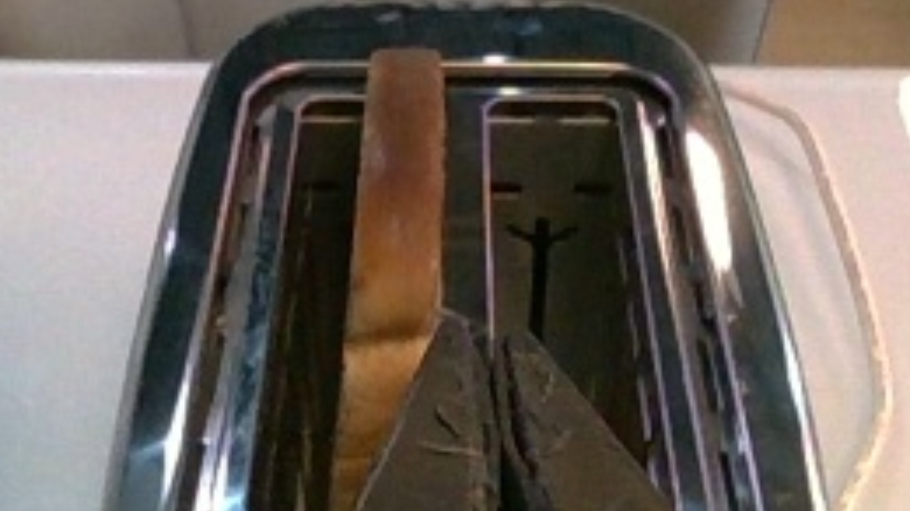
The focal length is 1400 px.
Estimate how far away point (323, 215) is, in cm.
39.8
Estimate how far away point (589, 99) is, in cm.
39.3
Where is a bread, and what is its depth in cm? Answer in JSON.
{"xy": [393, 292], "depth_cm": 30.1}
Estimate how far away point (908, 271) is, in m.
0.599
